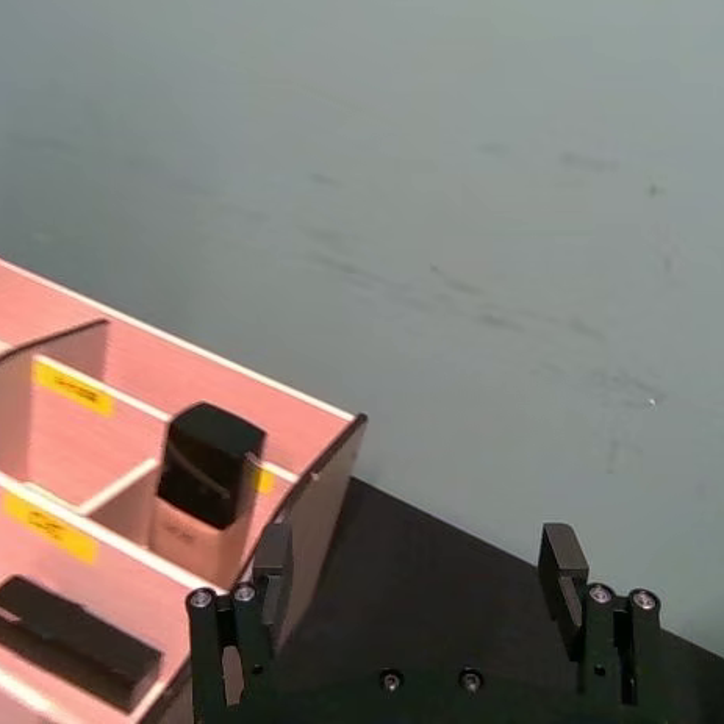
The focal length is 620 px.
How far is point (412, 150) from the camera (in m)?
0.436
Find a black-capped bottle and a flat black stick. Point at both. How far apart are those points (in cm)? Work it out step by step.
Black-capped bottle: pixel (205, 474), depth ≈ 26.1 cm
Flat black stick: pixel (64, 641), depth ≈ 24.7 cm
Difference across the image ≈ 8.4 cm
Depth difference = 26.1 − 24.7 = 1.4 cm
Distance = √(difference across the image² + depth difference²) = √(8.4² + 1.4²) = 8.5 cm
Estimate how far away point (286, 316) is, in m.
0.512
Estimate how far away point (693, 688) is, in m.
0.406
